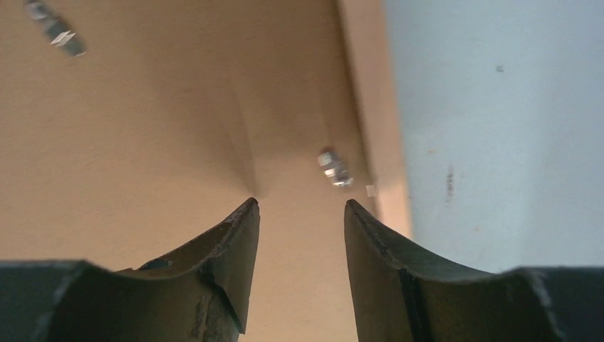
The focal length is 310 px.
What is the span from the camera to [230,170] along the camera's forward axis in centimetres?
16.1

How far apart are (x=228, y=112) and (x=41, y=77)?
0.081m

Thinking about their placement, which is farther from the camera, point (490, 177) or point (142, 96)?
point (490, 177)

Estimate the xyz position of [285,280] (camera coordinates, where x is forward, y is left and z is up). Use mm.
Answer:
(202, 12, -72)

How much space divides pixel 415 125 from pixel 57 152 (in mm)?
177

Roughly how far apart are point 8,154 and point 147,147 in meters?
0.066

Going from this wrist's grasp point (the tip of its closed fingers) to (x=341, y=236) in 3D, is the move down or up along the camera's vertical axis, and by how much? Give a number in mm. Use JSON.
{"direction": "down", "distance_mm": 23}

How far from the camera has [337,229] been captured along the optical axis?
0.184m

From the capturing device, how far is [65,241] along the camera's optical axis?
0.572ft

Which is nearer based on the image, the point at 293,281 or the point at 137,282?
the point at 137,282

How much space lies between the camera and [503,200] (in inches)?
7.08

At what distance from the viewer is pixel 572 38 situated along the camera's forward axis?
0.138m

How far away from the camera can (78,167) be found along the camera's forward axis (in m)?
0.152

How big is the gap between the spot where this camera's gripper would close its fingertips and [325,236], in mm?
46

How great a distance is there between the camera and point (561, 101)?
152 mm

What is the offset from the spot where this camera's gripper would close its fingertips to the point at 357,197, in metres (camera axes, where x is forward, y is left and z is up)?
(0.025, -0.032, 0.002)

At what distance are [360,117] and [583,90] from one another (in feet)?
0.364

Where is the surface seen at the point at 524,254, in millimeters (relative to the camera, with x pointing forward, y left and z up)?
(201, -146, -55)

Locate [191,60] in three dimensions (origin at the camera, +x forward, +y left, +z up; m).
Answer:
(0.133, 0.049, 0.048)

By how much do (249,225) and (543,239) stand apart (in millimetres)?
193

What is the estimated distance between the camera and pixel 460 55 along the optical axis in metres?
0.140

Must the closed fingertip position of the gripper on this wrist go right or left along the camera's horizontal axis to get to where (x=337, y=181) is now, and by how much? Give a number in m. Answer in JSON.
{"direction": "right", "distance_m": 0.020}

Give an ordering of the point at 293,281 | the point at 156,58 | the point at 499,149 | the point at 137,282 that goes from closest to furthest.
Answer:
the point at 137,282 → the point at 156,58 → the point at 499,149 → the point at 293,281

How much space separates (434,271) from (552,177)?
0.506 ft

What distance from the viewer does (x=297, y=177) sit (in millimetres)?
166

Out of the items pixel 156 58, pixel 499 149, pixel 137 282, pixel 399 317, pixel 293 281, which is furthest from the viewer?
pixel 293 281
